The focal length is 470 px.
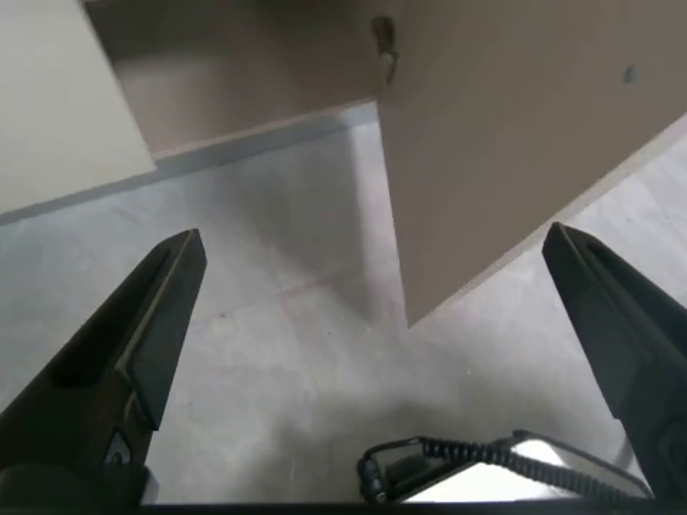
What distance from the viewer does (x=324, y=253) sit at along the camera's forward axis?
0.765 metres

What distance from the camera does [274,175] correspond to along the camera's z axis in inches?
31.07

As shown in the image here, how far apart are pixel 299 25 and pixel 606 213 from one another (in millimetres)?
646

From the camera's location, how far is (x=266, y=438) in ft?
2.172

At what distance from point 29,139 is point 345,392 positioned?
0.522m

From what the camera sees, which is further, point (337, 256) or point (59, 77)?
point (337, 256)

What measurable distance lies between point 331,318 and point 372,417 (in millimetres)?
161

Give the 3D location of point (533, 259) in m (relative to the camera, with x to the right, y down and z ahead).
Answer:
(0.327, 0.004, 0.805)

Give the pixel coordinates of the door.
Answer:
(531, 143)

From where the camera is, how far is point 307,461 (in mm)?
667

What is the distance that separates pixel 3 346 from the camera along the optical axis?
66.6 centimetres

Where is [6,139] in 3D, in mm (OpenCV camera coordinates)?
(-371, -130, 512)

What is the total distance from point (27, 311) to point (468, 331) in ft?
2.208

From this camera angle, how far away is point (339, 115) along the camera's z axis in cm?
78.9

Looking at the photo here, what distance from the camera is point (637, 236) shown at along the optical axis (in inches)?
34.32

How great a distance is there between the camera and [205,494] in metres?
0.630

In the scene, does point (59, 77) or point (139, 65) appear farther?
point (139, 65)
